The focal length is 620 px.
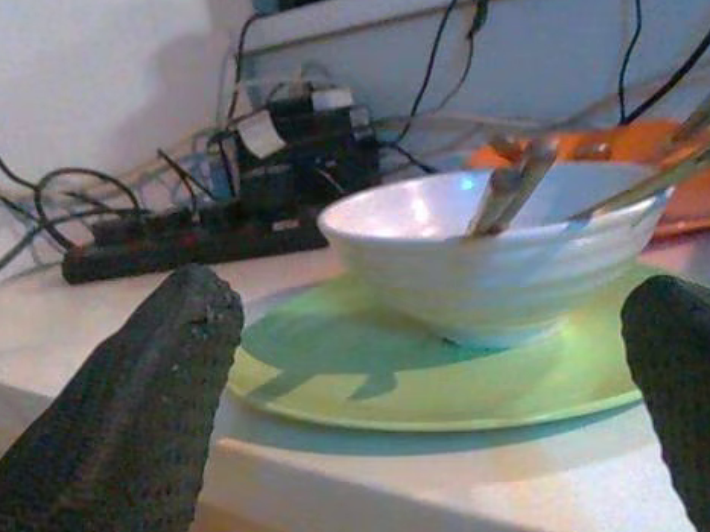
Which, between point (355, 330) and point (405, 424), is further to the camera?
point (355, 330)

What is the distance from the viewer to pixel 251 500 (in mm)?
243

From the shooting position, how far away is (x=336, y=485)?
0.21 m

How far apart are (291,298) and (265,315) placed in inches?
2.16

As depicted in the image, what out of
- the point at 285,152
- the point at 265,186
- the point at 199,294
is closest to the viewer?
the point at 199,294

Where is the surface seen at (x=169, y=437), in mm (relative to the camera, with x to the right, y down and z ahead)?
(-22, 21, 74)

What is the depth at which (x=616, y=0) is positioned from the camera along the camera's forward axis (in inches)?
22.27

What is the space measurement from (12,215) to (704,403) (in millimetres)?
683

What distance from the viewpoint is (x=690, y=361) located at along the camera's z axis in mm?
79

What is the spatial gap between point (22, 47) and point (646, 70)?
2.039 feet

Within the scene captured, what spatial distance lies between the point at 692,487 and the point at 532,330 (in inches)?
7.37

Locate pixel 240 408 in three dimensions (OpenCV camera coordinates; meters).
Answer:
(-0.048, 0.061, 0.264)

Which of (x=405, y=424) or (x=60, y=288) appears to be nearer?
(x=405, y=424)

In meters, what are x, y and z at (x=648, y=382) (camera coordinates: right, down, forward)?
(0.045, 0.018, 0.092)

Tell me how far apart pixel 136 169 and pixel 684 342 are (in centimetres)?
73.6

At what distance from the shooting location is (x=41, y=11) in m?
0.65

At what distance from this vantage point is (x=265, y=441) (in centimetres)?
24.0

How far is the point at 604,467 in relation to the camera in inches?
7.53

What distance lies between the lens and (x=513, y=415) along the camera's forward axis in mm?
215

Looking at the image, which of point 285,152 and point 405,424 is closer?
point 405,424

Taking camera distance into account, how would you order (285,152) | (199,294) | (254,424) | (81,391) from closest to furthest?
(81,391) → (199,294) → (254,424) → (285,152)

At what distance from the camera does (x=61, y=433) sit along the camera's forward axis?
6.4 cm

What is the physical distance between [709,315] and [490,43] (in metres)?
0.63
